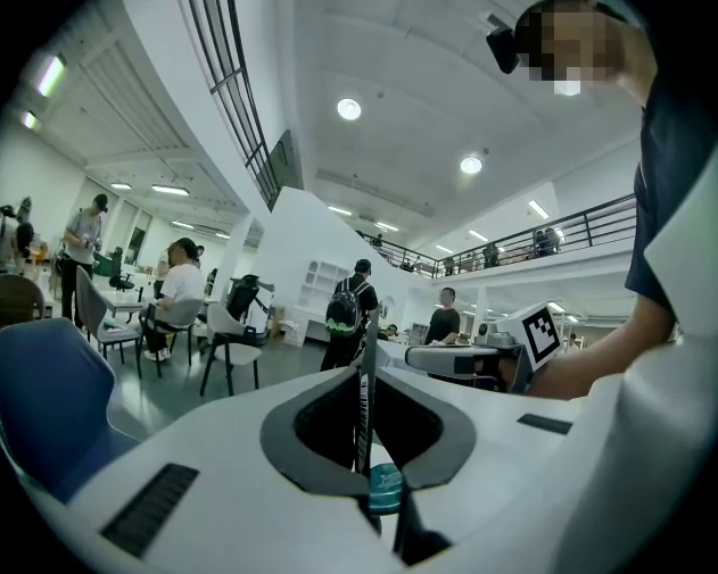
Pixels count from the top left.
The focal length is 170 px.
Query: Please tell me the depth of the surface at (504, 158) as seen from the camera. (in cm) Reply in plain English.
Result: From where the picture was taken, the surface at (504, 158) is about 332.5 centimetres away.
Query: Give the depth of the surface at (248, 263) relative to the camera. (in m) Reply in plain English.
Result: The range from the camera to the surface at (248, 263) is 6.365 metres.
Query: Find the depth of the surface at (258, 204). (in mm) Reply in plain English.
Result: The camera sees the surface at (258, 204) at a depth of 3411 millimetres.
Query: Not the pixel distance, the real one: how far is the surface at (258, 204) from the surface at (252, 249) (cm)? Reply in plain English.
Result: Taking depth into account, the surface at (258, 204) and the surface at (252, 249) are 370.6 centimetres apart.
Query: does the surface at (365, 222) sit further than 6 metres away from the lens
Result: yep
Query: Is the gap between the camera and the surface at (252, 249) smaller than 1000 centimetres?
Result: yep
